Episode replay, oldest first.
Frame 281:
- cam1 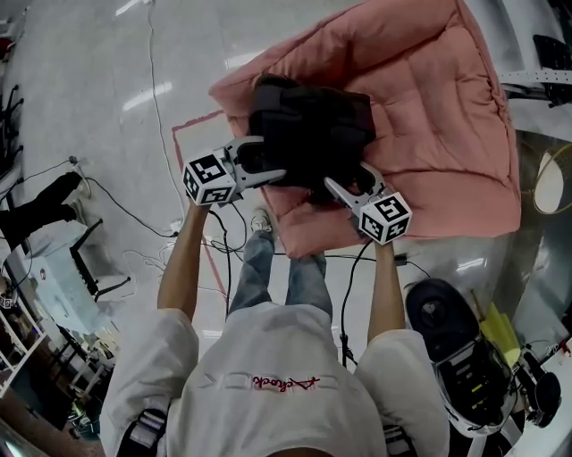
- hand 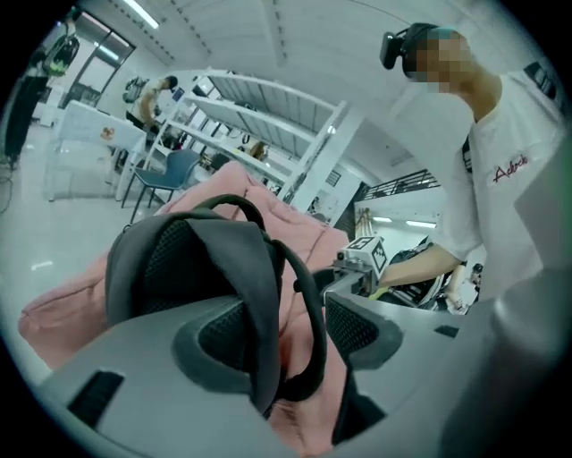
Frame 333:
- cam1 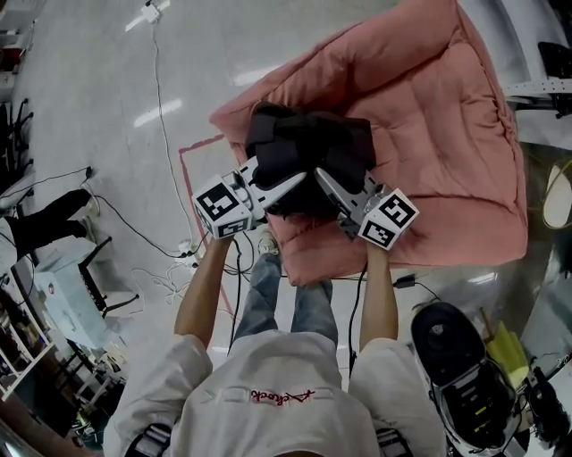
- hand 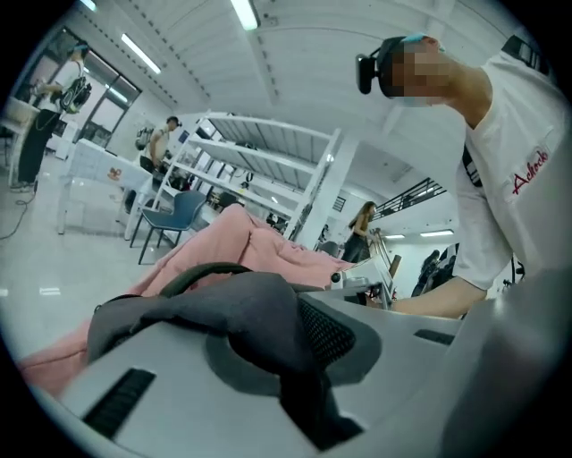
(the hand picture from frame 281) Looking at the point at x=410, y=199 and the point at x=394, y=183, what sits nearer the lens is the point at x=410, y=199.
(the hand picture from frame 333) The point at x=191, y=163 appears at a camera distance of four hundred forty centimetres.
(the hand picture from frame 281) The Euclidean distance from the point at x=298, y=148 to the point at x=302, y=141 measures twenty-five centimetres.
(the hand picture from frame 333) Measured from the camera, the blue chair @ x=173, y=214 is one hundred twenty-five centimetres away.
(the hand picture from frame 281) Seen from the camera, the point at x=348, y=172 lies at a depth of seven hundred thirty-three centimetres.
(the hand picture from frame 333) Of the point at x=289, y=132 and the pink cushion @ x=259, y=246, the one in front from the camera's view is the pink cushion @ x=259, y=246.
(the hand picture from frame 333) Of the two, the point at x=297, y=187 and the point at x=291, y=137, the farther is the point at x=297, y=187.
